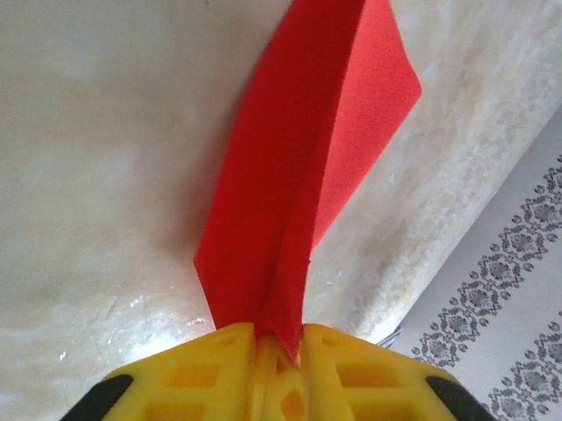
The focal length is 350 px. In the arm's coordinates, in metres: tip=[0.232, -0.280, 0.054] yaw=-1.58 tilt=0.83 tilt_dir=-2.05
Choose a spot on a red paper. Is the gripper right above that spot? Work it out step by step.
Red paper: pixel (335, 88)
Spot straight below the gripper: (269, 330)
Error right in the picture ≈ 0.041 m
Error up in the picture ≈ 0.050 m
Picture right, in the arm's axes = (cos(yaw), sin(yaw)) = (cos(-1.58), sin(-1.58)) = (-0.009, -1.000)
Picture up, in the arm's axes = (-sin(yaw), cos(yaw)) = (1.000, -0.009)
Move = error right * picture right + error up * picture up = 0.041 * (-0.009, -1.000) + 0.050 * (1.000, -0.009) = (0.050, -0.041) m
New position = tip + move = (0.232, -0.280) + (0.050, -0.041) = (0.282, -0.321) m
Distance to move = sqrt(0.050^2 + (-0.041)^2) = 0.065 m
Lined up (within 0.02 m)? 0.065 >= 0.02, so no
